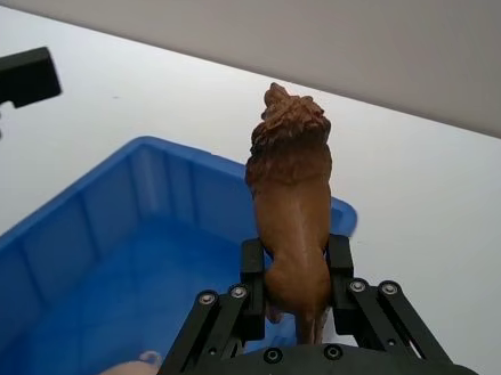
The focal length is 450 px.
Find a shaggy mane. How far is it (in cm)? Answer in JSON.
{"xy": [292, 123], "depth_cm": 16.6}
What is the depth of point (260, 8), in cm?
53.7
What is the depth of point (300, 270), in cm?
15.5
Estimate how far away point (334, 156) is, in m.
0.445
